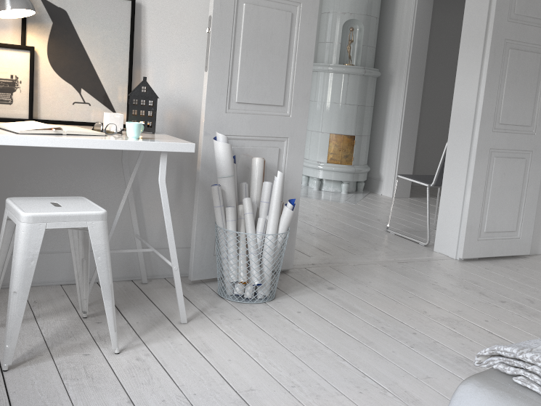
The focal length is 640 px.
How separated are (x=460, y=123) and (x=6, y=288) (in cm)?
298

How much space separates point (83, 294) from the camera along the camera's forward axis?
2719 millimetres

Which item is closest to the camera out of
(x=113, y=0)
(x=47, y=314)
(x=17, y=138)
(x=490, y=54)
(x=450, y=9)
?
(x=17, y=138)

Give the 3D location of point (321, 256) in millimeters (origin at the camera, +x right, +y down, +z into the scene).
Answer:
(325, 342, 4125)

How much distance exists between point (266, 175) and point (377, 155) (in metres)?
3.85

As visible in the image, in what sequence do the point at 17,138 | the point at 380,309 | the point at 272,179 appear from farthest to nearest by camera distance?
the point at 272,179 → the point at 380,309 → the point at 17,138

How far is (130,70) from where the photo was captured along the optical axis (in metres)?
3.02

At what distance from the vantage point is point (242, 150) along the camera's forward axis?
333 centimetres

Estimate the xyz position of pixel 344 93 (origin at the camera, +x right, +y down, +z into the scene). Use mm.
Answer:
(766, -1134, 6606)

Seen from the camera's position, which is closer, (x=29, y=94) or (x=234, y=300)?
(x=29, y=94)

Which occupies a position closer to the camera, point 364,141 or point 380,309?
point 380,309

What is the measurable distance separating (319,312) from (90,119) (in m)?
1.40

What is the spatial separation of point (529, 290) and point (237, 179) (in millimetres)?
1857

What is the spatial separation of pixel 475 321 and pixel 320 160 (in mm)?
3802

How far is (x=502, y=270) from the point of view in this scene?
13.8 ft

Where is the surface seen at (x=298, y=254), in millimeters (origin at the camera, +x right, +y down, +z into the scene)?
(181, 328, 4128)

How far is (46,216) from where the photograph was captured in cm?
223

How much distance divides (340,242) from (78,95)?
2.26m

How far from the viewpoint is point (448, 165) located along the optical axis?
4423mm

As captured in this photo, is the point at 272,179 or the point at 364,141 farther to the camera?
the point at 364,141

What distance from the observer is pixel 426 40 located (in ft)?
21.9

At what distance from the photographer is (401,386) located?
2358 millimetres

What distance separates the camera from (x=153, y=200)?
328cm
